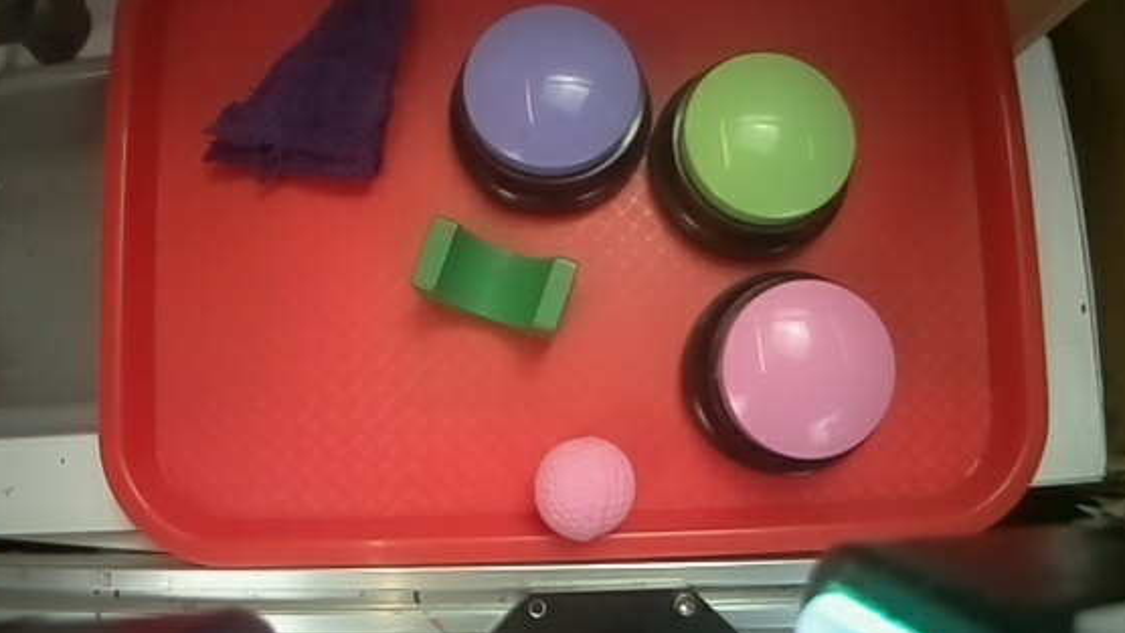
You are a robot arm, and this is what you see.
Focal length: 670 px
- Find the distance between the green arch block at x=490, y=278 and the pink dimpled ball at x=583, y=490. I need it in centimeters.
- Approximately 10.0 centimeters
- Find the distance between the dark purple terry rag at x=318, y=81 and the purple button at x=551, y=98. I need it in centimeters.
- Approximately 10.7 centimeters
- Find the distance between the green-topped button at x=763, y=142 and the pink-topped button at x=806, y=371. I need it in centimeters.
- Approximately 9.9 centimeters
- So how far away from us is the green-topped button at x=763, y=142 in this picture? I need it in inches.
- Approximately 11.0 inches
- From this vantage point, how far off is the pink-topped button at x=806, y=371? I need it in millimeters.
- Approximately 274 millimeters
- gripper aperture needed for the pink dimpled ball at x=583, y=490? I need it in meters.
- Approximately 0.043 meters
